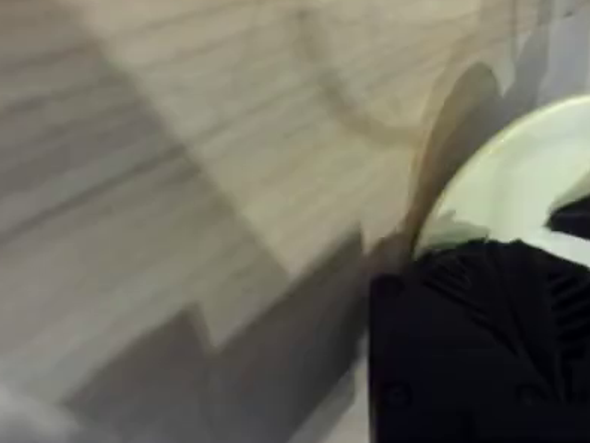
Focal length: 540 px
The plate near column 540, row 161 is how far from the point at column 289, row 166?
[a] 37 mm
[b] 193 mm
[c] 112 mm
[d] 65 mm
c
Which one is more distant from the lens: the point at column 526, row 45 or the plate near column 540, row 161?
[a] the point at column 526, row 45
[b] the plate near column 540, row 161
a
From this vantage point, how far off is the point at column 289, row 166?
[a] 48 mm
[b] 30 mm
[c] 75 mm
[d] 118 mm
d
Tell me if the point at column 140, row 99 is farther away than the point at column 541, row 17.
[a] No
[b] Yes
a
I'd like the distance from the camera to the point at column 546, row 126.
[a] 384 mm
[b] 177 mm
b
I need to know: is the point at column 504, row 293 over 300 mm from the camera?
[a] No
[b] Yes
a
